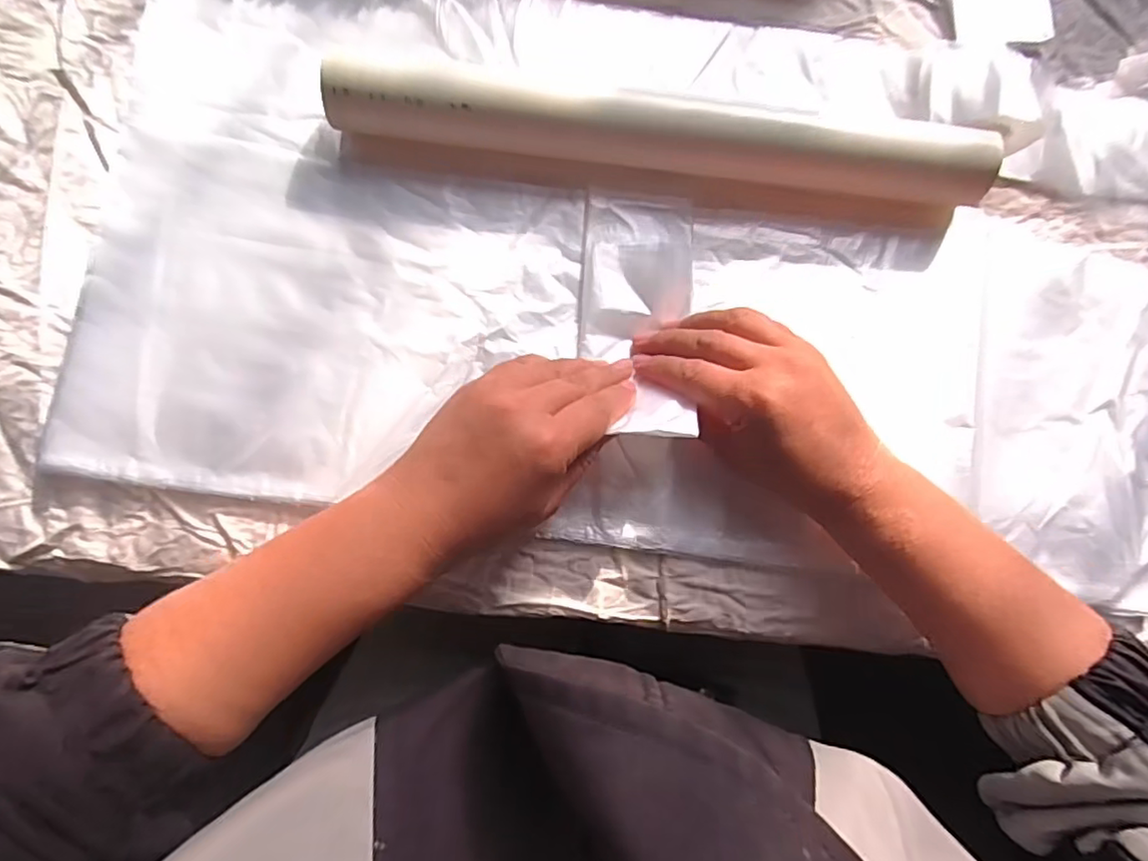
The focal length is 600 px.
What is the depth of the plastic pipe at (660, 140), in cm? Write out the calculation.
Edges: (320, 89), (996, 173)
Actual size ≈ 37.5 cm
Size in the image = √((996 − 320)² + (173 − 89)²) = 681 px
Depth = focal length × actual size ÷ size in the image = 600 × 37.5 ÷ 681 = 33.0 cm
